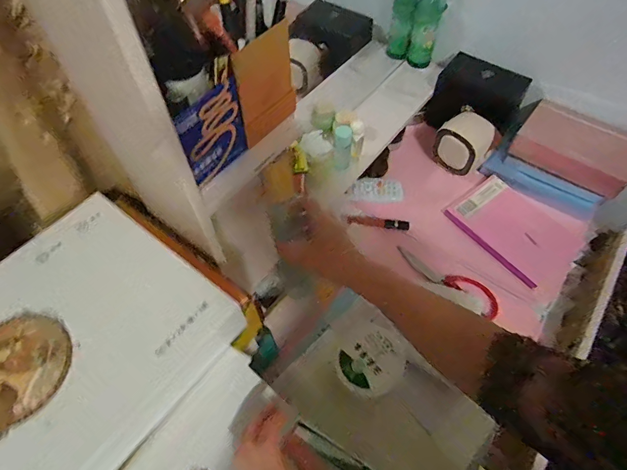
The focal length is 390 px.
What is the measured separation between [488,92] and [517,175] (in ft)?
0.568

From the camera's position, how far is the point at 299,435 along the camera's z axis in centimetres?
49.0

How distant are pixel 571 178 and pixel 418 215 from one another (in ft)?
0.909

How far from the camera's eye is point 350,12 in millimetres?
860

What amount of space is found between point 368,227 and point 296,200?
23.7cm

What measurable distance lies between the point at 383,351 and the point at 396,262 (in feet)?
0.617

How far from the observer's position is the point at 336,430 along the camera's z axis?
1.620ft

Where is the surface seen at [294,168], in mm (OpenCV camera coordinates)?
(-28, -97, 572)

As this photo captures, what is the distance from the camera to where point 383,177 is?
2.453ft

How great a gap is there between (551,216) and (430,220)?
221mm

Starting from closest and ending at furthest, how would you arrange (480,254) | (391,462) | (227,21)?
(227,21) < (391,462) < (480,254)

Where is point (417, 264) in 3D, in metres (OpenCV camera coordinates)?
(0.178, 0.051, 0.673)

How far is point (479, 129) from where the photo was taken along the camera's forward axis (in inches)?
28.88

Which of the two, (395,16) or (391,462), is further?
(395,16)

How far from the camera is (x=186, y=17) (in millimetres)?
334

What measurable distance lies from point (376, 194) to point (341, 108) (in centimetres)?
16.8

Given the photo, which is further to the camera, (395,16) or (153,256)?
(395,16)

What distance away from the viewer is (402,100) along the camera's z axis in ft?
2.608

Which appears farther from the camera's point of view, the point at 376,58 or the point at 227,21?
the point at 376,58

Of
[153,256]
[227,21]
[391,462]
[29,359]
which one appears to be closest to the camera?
[29,359]

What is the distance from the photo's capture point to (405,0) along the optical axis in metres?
0.751

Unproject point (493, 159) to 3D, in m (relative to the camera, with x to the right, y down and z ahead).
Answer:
(0.345, -0.145, 0.750)

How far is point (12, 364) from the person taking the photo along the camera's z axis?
0.998 feet
